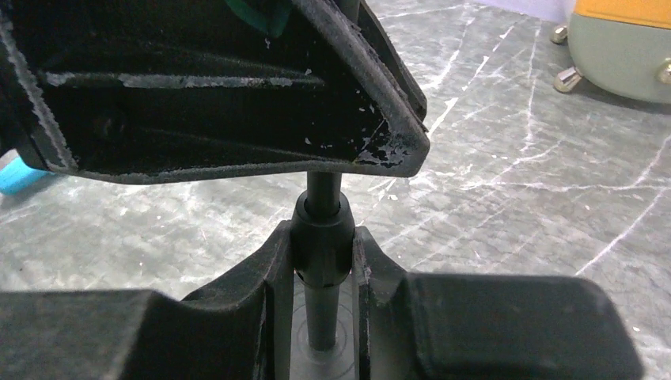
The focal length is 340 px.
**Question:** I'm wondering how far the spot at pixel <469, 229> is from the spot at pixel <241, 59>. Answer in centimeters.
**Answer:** approximately 27 cm

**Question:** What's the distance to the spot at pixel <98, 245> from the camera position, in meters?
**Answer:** approximately 0.28 m

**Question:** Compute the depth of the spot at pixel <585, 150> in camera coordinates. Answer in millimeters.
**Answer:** approximately 358 mm

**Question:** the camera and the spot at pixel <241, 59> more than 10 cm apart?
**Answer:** no

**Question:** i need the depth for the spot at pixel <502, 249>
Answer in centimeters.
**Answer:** approximately 28 cm

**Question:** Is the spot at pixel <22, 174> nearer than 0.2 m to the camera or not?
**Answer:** no

